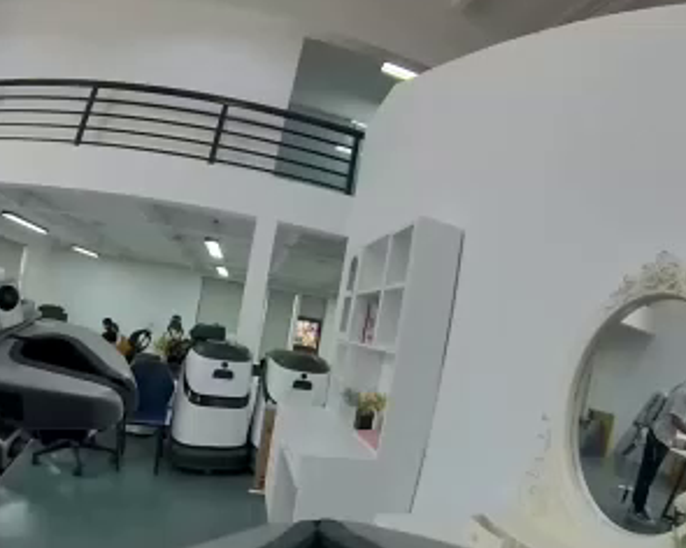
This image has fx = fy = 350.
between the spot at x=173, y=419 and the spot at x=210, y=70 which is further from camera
spot at x=210, y=70
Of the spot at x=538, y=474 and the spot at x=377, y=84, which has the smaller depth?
spot at x=538, y=474
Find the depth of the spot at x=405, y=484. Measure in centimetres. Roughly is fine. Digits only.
155
